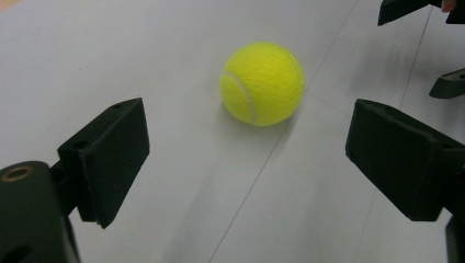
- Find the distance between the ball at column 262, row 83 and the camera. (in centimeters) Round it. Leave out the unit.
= 16
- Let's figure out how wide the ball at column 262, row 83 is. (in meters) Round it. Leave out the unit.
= 0.06
